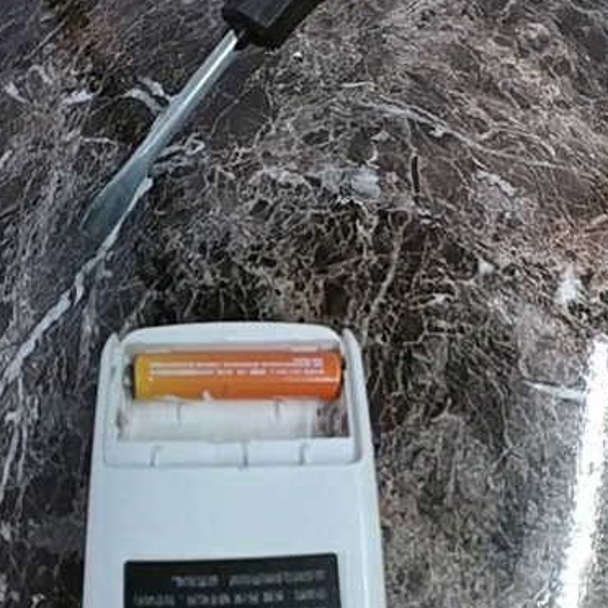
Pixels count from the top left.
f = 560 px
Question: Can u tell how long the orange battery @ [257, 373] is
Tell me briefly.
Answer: 4.3cm end to end.

